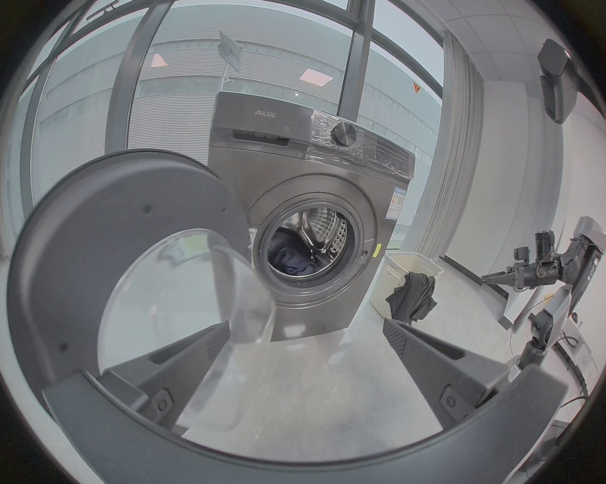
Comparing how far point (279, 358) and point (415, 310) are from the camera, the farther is point (415, 310).
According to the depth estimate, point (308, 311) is 59.8 cm from the camera.
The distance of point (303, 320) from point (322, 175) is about 53.4 cm.
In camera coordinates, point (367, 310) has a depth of 90.1 cm.
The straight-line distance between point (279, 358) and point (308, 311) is 23.9 cm.
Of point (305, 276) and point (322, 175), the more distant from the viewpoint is point (305, 276).
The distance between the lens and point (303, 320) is 61.5 cm.
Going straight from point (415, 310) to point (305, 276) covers 74.7 cm.
